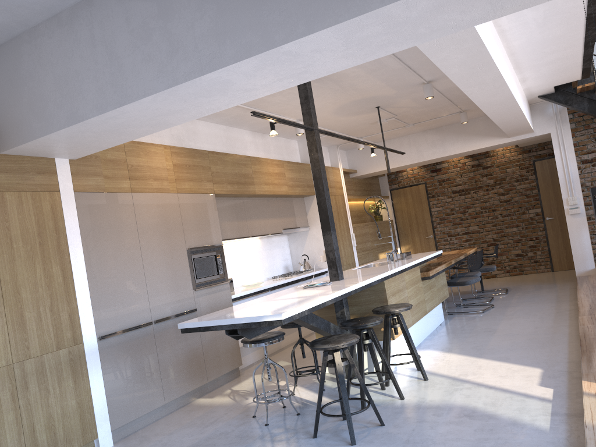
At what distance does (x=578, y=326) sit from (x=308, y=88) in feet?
11.9

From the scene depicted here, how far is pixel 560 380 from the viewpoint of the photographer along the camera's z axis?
3.78m

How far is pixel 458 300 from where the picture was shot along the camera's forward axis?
8167mm

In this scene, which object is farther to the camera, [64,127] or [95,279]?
[95,279]

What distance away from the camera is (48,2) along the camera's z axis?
305 cm

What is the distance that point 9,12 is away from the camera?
3.09 meters

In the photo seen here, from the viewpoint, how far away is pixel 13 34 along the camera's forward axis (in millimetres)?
3354

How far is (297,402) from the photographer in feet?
14.1

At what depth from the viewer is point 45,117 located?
3299 millimetres

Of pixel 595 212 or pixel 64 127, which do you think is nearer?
pixel 64 127

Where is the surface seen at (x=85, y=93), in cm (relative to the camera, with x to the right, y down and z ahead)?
(-128, -83, 312)

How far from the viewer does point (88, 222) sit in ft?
13.5

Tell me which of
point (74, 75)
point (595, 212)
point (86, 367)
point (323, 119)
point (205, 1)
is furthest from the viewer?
point (595, 212)

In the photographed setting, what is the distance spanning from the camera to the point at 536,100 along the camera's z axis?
793cm

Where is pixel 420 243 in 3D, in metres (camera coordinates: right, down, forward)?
(2.57, 0.25, 10.82)

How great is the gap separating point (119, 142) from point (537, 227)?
8.38 meters

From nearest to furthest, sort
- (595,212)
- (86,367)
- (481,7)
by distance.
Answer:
(481,7) → (86,367) → (595,212)

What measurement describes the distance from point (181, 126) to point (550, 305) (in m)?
5.04

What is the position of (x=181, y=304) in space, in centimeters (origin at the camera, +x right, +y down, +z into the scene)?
(-110, 69, 490)

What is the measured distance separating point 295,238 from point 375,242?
2.31 metres

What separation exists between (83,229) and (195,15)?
6.88ft

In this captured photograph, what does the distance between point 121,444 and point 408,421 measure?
218 centimetres

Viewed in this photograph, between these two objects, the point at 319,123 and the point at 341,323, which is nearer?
the point at 341,323
